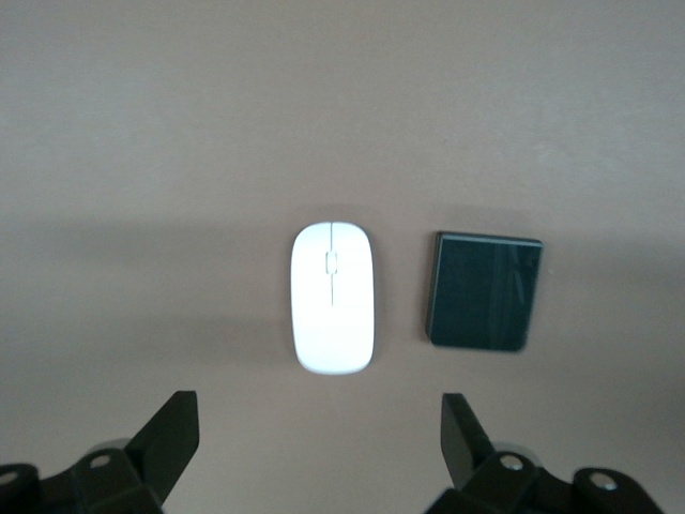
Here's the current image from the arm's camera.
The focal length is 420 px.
Checking the spot at pixel (x=279, y=474) against the spot at pixel (x=86, y=74), the one with less depth is the spot at pixel (x=86, y=74).
In camera coordinates, the spot at pixel (x=75, y=184) has a depth of 0.30 meters.
The spot at pixel (x=238, y=221) lies at roughly 0.30 meters from the camera.
